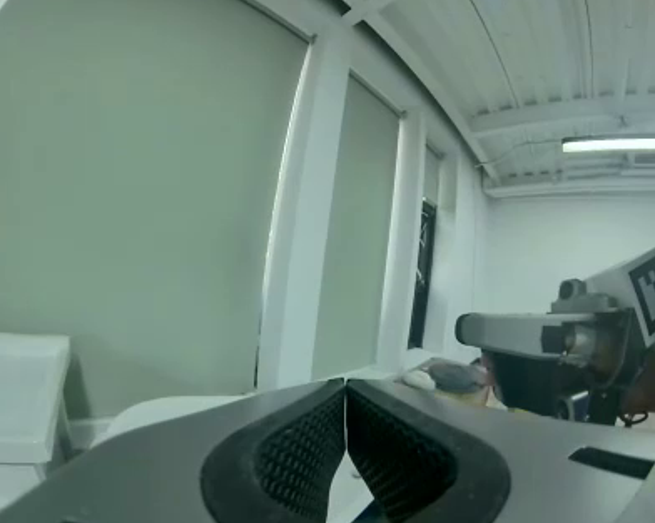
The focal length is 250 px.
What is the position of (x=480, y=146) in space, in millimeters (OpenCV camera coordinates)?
(1799, -1380, 2542)

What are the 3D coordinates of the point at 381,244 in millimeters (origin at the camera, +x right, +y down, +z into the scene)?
(418, -130, 1913)

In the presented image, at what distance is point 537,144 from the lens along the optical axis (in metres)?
2.385

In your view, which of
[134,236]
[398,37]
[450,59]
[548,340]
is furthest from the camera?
[450,59]

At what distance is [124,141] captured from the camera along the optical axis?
808 mm

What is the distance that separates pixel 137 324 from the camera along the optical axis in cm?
87.4

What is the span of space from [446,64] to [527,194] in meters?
2.371

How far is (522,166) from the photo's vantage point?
2994mm

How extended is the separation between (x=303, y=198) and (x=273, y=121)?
492 millimetres

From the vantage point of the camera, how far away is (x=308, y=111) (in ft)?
4.065

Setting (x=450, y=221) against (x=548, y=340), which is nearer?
(x=548, y=340)

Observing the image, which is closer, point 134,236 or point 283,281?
point 134,236

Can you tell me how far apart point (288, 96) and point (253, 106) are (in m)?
0.255

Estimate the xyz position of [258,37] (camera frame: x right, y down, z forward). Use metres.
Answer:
(-0.414, -1.266, 1.137)

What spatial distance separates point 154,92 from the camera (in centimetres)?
85.6

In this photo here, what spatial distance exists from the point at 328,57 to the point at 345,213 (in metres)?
0.968

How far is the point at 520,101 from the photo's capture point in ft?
6.050

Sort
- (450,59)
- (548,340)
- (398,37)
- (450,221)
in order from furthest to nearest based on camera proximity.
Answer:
(450,221), (450,59), (398,37), (548,340)

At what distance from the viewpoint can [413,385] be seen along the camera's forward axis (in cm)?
130.7

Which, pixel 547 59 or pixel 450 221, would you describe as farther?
pixel 450 221

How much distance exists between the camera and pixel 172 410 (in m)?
0.743

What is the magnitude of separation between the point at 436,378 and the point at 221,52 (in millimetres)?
2174

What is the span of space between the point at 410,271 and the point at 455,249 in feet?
3.161
